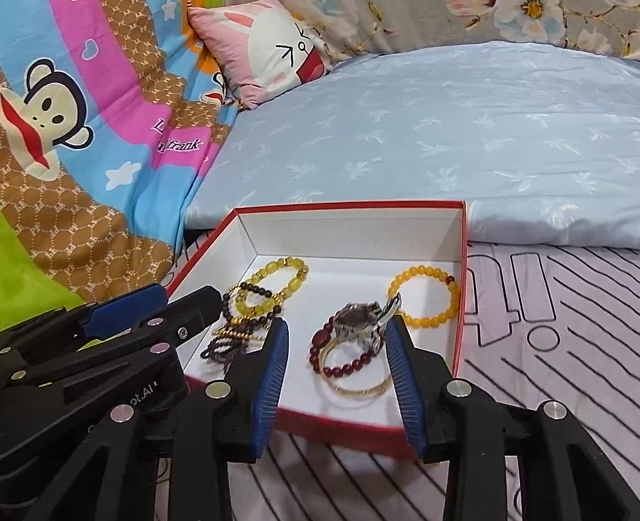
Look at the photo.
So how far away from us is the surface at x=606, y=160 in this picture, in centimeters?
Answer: 27.2 cm.
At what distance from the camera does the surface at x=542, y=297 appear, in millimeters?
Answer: 222 mm.
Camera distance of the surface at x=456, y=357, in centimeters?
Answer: 14.9 cm.
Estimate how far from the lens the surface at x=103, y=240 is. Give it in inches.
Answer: 15.2 in.
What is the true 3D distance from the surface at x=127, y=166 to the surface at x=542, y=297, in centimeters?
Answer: 57.7 cm.
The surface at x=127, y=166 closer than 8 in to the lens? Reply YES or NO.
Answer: NO.
